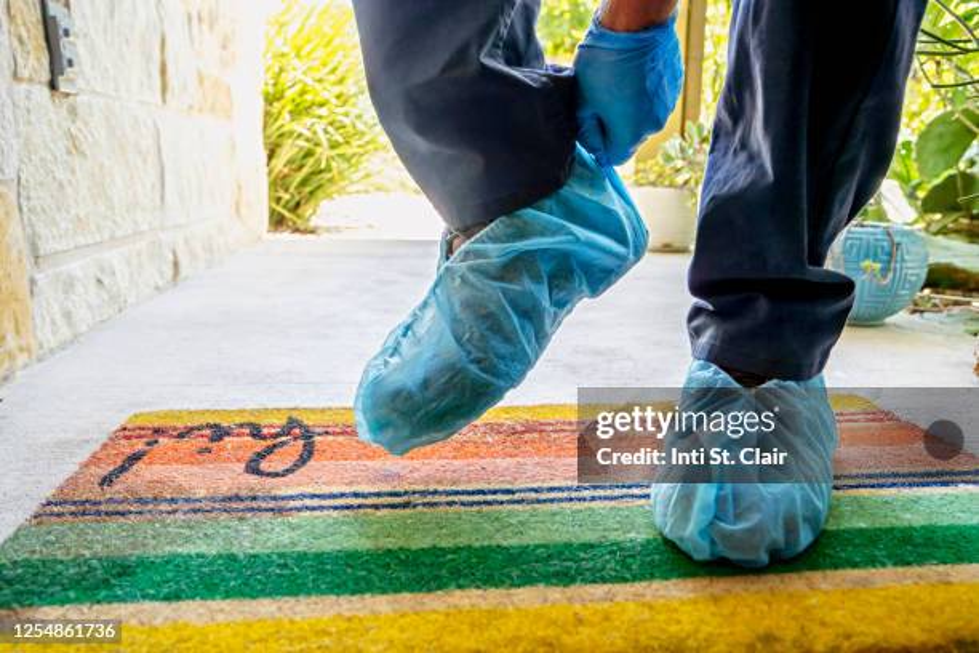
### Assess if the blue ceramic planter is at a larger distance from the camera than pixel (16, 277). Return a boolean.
True

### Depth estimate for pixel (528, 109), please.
5.1 feet

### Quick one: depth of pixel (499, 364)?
5.1 feet

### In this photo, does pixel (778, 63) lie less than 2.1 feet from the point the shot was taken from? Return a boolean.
False

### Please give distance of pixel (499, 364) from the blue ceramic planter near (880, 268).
4.2 feet

